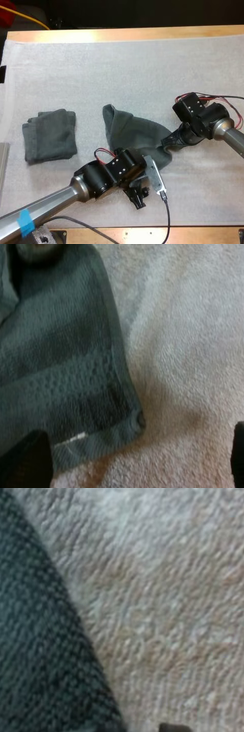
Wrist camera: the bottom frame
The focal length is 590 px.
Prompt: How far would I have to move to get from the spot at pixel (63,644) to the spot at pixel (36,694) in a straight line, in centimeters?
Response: 1.4 centimeters

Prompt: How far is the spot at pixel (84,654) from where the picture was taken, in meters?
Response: 0.146 meters

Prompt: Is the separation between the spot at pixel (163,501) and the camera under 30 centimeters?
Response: yes

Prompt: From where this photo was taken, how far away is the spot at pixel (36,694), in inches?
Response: 5.6 inches

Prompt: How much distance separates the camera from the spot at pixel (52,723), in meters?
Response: 0.141 meters

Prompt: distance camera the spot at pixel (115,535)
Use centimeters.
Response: 17.6 centimeters

